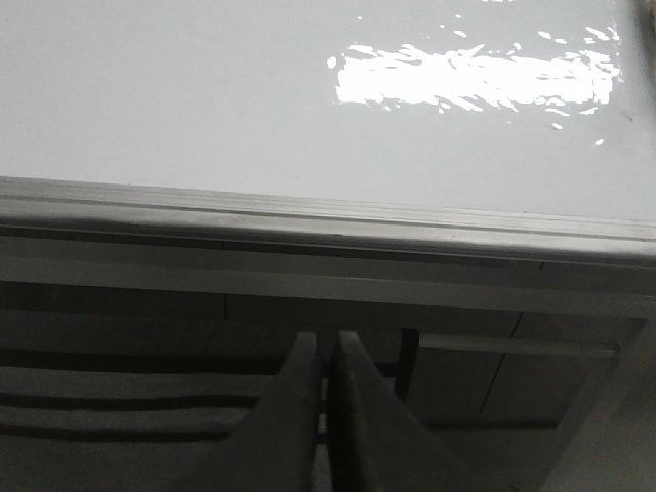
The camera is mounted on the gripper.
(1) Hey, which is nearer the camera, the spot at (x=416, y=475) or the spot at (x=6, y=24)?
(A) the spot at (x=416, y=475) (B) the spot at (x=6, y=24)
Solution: A
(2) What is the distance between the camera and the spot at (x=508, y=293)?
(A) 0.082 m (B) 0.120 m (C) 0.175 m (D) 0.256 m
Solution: D
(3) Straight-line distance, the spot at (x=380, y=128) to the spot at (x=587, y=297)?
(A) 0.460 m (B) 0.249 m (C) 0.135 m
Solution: C
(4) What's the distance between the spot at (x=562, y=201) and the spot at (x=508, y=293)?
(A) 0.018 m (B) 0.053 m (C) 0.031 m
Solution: B
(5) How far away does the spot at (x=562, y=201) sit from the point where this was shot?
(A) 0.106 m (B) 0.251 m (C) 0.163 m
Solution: B
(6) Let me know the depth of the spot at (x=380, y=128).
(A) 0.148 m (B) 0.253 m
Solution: B
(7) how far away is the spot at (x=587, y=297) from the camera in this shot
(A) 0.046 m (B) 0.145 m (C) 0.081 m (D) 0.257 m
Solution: D
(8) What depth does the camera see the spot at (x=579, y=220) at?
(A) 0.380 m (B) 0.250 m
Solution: B
